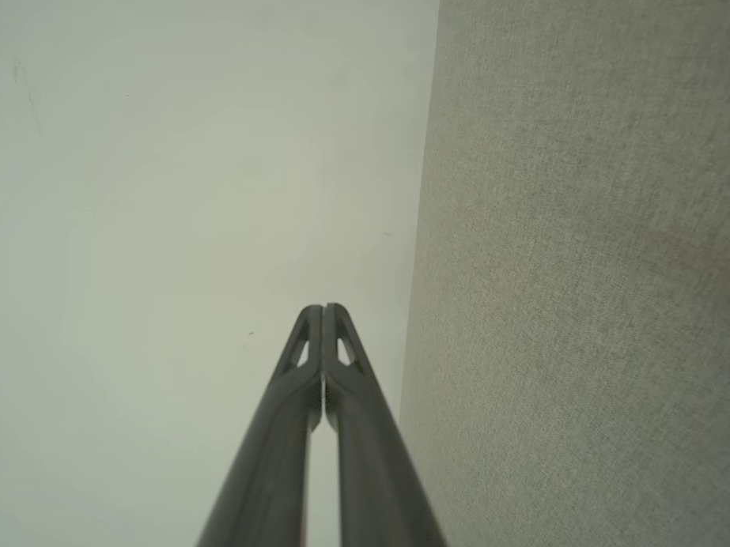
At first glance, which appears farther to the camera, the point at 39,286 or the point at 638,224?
the point at 39,286

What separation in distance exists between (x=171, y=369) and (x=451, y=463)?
470 millimetres

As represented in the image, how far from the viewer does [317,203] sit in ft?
1.855

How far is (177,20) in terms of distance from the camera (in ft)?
1.653

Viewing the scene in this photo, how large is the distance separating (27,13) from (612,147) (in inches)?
26.16

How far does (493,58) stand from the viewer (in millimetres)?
265

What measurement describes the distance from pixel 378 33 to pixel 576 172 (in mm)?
460

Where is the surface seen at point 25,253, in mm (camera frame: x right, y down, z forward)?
(-498, -32, 529)

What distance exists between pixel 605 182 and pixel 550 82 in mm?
68

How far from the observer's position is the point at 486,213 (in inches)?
10.65

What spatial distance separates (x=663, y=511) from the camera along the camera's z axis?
14.3 cm

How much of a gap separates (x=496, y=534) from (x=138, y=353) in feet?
1.855

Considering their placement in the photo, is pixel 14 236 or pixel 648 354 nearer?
pixel 648 354

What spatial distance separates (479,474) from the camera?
28.2 cm

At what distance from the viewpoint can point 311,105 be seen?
563 mm

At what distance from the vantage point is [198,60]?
523mm

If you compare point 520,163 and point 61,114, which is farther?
point 61,114

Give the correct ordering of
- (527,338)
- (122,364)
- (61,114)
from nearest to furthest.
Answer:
(527,338) → (61,114) → (122,364)

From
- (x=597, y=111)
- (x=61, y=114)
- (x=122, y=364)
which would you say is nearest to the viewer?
(x=597, y=111)

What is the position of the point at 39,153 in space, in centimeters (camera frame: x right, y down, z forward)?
(-45.5, -17.0, 51.6)

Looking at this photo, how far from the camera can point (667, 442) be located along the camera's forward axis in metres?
0.142

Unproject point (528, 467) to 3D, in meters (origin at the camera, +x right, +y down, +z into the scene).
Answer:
(0.096, 0.114, 0.223)

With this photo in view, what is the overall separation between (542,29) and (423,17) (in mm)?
398
